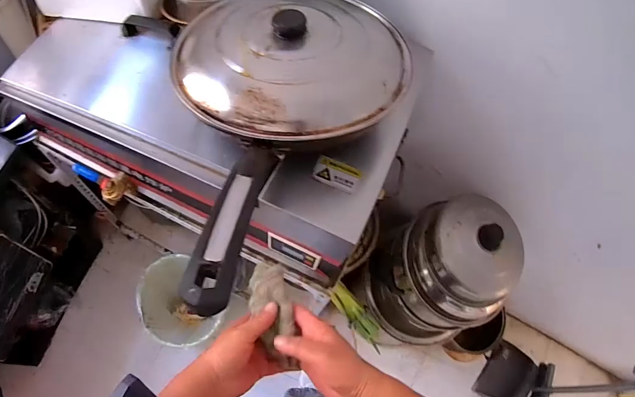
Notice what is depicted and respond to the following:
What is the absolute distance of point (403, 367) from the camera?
4.015 feet

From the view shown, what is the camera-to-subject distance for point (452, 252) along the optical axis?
2.304ft

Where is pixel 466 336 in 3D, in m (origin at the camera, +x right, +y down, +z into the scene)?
(0.576, 0.500, 1.255)

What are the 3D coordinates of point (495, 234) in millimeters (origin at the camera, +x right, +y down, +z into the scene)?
(368, 64, 699)

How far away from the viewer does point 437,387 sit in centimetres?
125.6

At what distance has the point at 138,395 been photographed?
10.04 inches

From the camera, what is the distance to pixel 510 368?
1.285m

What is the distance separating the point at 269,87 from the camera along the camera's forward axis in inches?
15.40

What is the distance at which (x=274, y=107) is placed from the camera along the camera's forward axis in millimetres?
377

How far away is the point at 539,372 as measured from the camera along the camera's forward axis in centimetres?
122.3

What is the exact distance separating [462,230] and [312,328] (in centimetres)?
47.0

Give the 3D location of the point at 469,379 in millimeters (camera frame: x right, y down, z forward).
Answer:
(632, 702, 1280)

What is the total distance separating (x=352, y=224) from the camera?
45.0 cm

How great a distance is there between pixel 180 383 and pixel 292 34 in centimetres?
39.3
